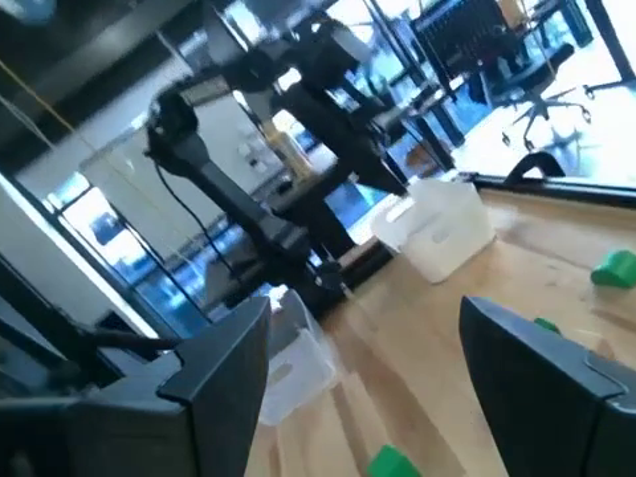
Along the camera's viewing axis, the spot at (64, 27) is 10 feet out.
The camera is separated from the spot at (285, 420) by 2 feet.
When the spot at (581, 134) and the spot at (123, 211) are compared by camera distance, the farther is the spot at (123, 211).
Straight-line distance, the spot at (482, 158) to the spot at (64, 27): 11 feet.
